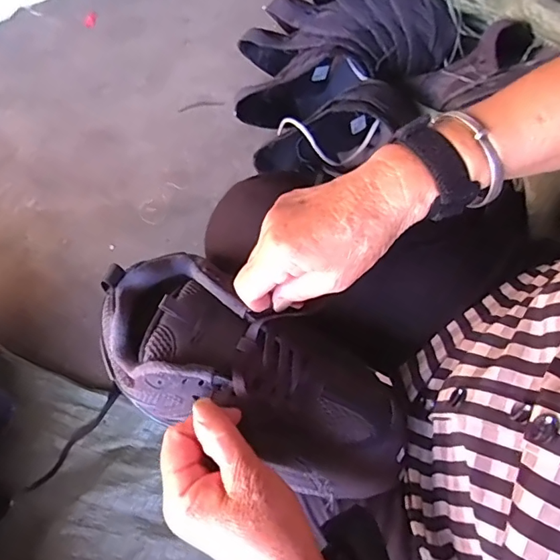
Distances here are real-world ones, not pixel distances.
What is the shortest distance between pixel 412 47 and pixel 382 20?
6.6 cm

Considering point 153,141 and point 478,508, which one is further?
point 153,141

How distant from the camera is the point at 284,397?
33.7 centimetres

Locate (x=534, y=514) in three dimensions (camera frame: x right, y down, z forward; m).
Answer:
(0.108, 0.099, 0.207)

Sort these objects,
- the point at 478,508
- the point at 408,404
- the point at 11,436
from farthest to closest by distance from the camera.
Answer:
the point at 11,436
the point at 408,404
the point at 478,508

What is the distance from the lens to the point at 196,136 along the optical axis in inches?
34.43

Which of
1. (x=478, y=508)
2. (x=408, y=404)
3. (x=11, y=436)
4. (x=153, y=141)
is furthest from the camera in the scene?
(x=153, y=141)

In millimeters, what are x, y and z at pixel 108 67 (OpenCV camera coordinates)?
(-313, -388, 895)

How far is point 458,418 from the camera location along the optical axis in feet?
0.985

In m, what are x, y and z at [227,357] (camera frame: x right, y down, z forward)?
(-0.036, 0.053, 0.337)

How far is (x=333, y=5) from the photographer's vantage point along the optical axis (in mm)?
775

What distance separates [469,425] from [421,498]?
0.307 ft

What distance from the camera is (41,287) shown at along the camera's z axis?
0.837 m

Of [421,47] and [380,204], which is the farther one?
[421,47]

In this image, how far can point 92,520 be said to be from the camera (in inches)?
28.43

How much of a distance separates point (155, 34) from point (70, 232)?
404 mm

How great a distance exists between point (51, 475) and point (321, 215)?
65.6cm

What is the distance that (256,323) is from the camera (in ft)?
1.155

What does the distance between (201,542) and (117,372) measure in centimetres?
12.8

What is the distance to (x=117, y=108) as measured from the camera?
0.883 m

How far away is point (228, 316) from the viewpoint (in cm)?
34.9

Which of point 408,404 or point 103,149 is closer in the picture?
point 408,404

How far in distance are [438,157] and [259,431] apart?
0.213m
